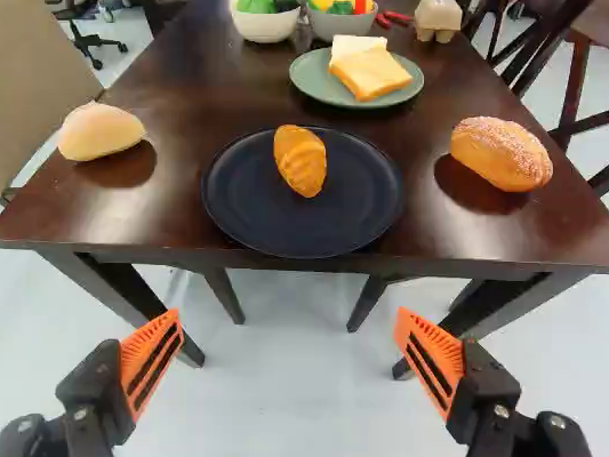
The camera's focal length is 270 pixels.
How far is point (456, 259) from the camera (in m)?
0.31
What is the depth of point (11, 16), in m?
0.57
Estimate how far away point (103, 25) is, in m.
2.90
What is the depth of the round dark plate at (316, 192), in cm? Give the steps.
True span ≈ 24.8 cm
Endpoints: (203, 199), (400, 187)
Span in pixels = √((400 − 203)² + (199 − 187)²) = 197 px
Depth = focal length × true span / span in pixels = 270 × 24.8 / 197 = 34.0 cm
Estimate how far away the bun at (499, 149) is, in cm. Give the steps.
True span ≈ 13.0 cm
Endpoints: (461, 123), (545, 182)
Span in pixels = √((545 − 461)² + (182 − 123)²) = 103 px
Depth = focal length × true span / span in pixels = 270 × 13.0 / 103 = 34.1 cm
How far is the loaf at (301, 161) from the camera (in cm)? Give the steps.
True span ≈ 6.4 cm
Endpoints: (275, 161), (326, 161)
Span in pixels = 326 − 275 = 51 px
Depth = focal length × true span / span in pixels = 270 × 6.4 / 51 = 33.9 cm
